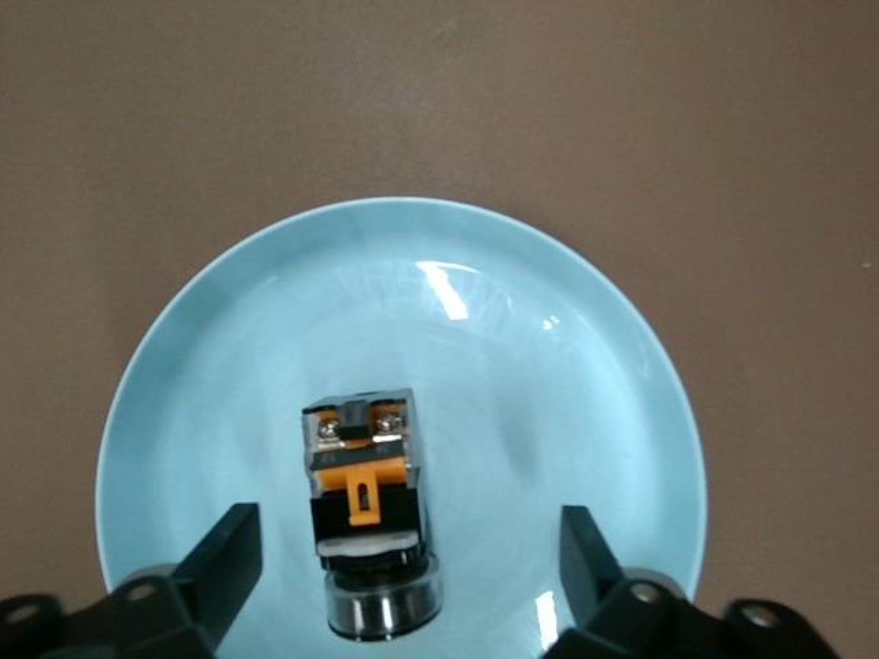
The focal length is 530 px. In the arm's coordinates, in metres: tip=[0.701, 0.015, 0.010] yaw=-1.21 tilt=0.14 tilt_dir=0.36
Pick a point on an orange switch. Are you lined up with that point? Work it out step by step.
Orange switch: pixel (364, 515)
Going straight down, the gripper lands at: (410, 536)
Gap right in the picture ≈ -0.011 m
Gap up in the picture ≈ 0.013 m
Picture right, in the arm's axes = (cos(yaw), sin(yaw)) = (cos(-1.21), sin(-1.21)) = (0.353, -0.936)
Picture up, in the arm's axes = (-sin(yaw), cos(yaw)) = (0.936, 0.353)
Move = gap right × picture right + gap up × picture up = -0.011 × (0.353, -0.936) + 0.013 × (0.936, 0.353) = (0.008, 0.015) m
Goal = tip + move = (0.701, 0.015) + (0.008, 0.015) = (0.709, 0.030) m
Distance to move = √(0.008² + 0.015²) = 0.017 m
Lined up (within 0.02 m)? 0.017 < 0.02, so yes
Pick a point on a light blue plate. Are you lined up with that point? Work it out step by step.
Light blue plate: pixel (577, 385)
Going straight down, the gripper lands at: (410, 536)
Gap right in the picture ≈ 0.055 m
Gap up in the picture ≈ 0.046 m
Picture right, in the arm's axes = (cos(yaw), sin(yaw)) = (cos(-1.21), sin(-1.21)) = (0.353, -0.936)
Picture up, in the arm's axes = (-sin(yaw), cos(yaw)) = (0.936, 0.353)
Move = gap right × picture right + gap up × picture up = 0.055 × (0.353, -0.936) + 0.046 × (0.936, 0.353) = (0.062, -0.035) m
Goal = tip + move = (0.701, 0.015) + (0.062, -0.035) = (0.763, -0.020) m
Distance to move = √(0.062² + (-0.035)²) = 0.071 m
Lined up (within 0.02 m)? 0.071 ≥ 0.02, so no
